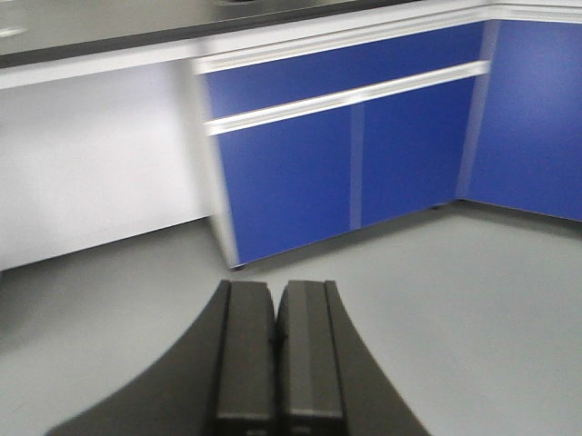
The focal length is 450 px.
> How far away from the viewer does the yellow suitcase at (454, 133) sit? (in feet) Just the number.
not visible
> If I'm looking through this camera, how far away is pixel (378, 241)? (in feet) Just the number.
5
